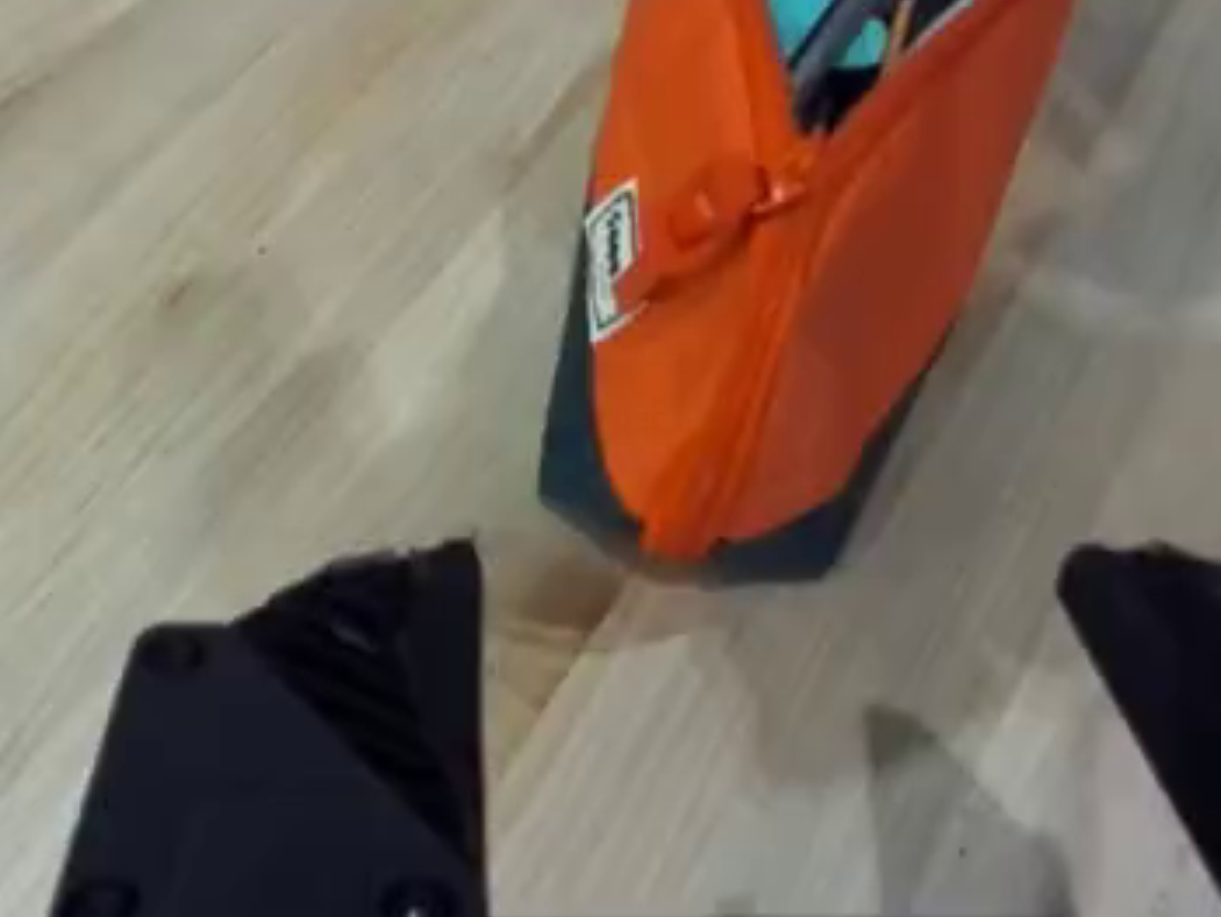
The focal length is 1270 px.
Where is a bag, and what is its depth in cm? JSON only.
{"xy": [783, 245], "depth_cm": 25.2}
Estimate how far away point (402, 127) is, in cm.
37.7
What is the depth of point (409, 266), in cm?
35.4
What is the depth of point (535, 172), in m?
0.371
